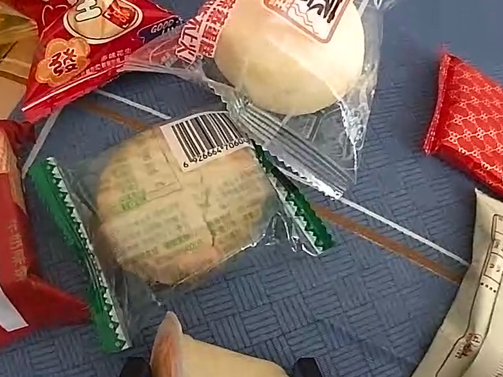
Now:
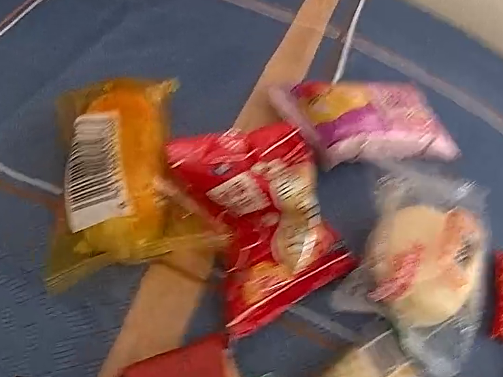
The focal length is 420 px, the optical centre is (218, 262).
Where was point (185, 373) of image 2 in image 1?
out of view
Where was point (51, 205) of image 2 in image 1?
out of view
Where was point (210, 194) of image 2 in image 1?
out of view
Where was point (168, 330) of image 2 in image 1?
out of view
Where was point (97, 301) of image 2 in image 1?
out of view
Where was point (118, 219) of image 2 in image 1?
out of view
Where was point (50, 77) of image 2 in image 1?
out of view
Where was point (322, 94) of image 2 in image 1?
out of view
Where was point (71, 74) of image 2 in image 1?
out of view
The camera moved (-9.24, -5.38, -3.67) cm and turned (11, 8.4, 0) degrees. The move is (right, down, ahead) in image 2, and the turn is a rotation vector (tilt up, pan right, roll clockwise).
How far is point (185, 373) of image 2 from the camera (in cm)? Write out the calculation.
Same point in image 1: out of view, so can't triangulate
Depth by eye: about 14.5 cm
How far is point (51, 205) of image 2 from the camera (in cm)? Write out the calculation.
Same point in image 1: out of view, so can't triangulate
Depth by eye: about 18.8 cm
